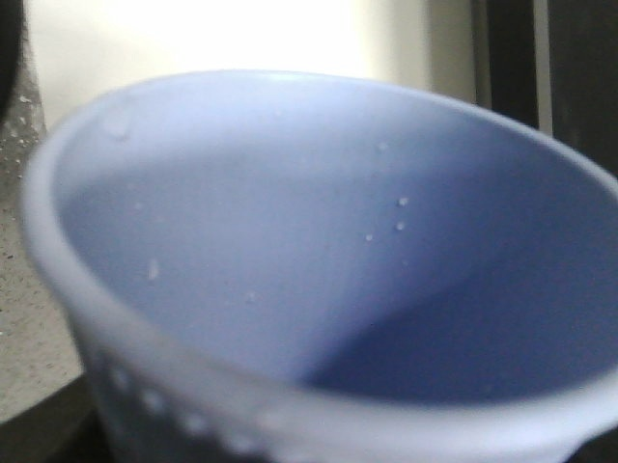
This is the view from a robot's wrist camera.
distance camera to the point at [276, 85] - 11.0 centimetres
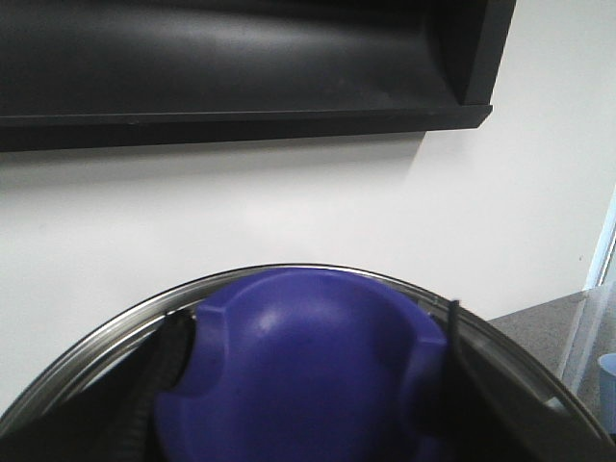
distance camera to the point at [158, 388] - 8.7 centimetres
